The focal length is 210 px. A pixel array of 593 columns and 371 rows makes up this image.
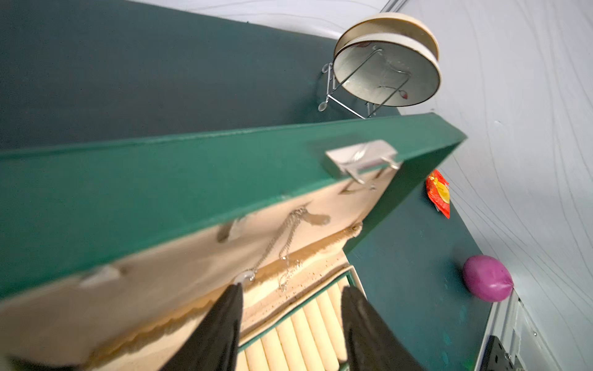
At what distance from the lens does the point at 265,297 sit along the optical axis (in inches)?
7.44

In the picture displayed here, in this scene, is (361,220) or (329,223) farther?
(361,220)

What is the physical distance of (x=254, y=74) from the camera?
346 mm

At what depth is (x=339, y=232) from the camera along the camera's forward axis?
0.209 meters

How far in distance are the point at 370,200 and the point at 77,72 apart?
0.321 metres

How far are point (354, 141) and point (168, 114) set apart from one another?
0.796ft

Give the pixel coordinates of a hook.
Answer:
(301,212)

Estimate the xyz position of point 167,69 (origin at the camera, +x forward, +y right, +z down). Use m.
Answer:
(0.271, -0.165, -0.137)

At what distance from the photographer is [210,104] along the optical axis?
0.285 metres

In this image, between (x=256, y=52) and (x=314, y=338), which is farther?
(x=256, y=52)

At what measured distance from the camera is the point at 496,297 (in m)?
0.397

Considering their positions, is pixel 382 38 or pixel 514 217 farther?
pixel 514 217

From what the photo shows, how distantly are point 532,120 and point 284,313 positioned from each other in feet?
2.170

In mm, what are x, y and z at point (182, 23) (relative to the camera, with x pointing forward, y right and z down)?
(308, -166, -219)

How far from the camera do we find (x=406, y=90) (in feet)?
1.333

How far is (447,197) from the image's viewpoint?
53.0 cm

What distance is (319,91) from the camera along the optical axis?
42.4 centimetres

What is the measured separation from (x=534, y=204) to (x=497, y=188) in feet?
0.236
